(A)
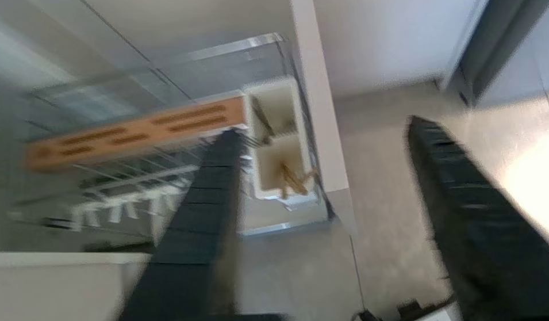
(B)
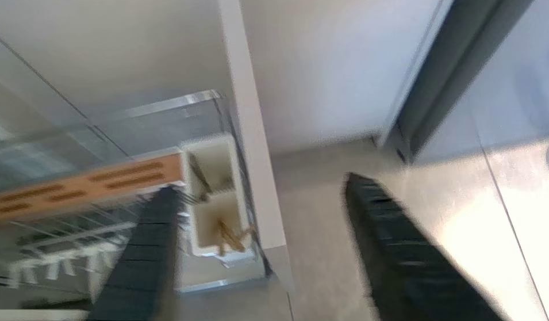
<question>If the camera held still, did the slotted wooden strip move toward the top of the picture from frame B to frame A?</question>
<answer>yes</answer>
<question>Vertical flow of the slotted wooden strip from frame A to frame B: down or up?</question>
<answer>down</answer>
